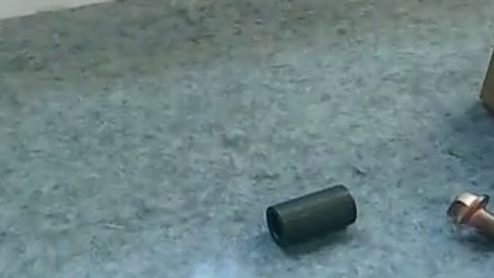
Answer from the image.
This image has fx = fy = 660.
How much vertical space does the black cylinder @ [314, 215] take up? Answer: It's 0.016 m tall.
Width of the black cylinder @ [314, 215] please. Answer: Best guess: 0.019 m.
